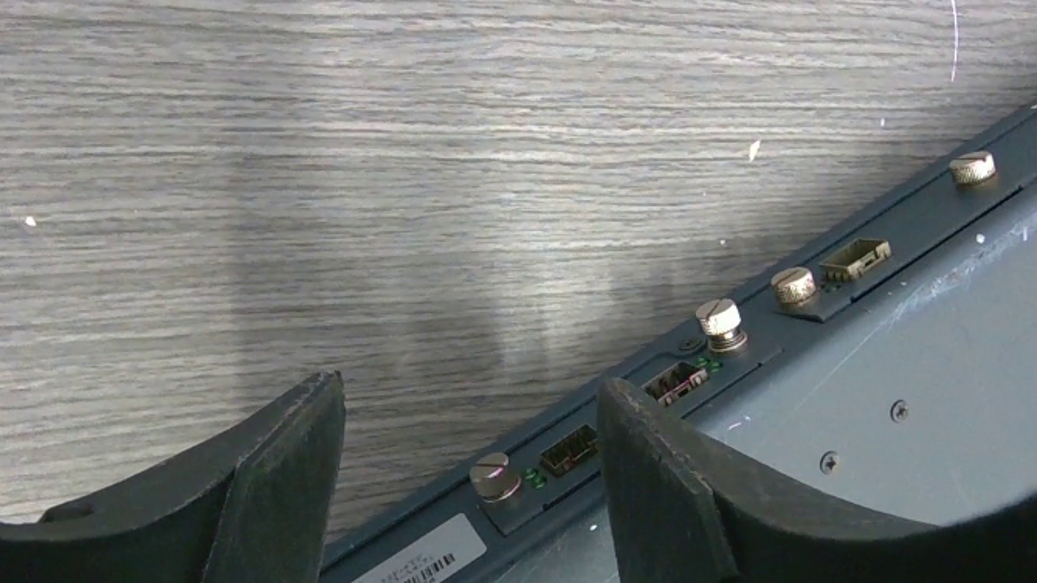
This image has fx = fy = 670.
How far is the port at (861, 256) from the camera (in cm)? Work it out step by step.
Actual span ≈ 1.9 cm
Edge pixels: (825, 278), (888, 241)
Span in pixels = √((888 - 825)² + (278 - 241)²) = 73 px
Distance from the camera = focal length × actual span / span in pixels = 670 × 1.9 / 73 = 17.4 cm
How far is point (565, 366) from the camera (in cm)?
18.4
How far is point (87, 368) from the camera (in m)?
0.148
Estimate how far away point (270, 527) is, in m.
0.098
